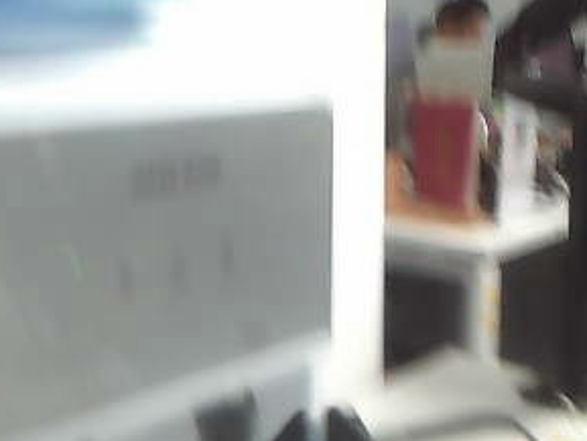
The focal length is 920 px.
- Tell me the distance between the camera and the surface at <431, 267>. A rough figure will do. Reply in plain English.
- I'd estimate 154 centimeters.
- distance camera the surface at <340, 356>
A rough figure will do. Reply in plain English.
- Roughly 97 centimeters from the viewpoint.
- Can you measure the surface at <453, 96> to the surface at <488, 413>? A rough figure will do. Reply in plain English.
- Somewhere around 83 centimeters.
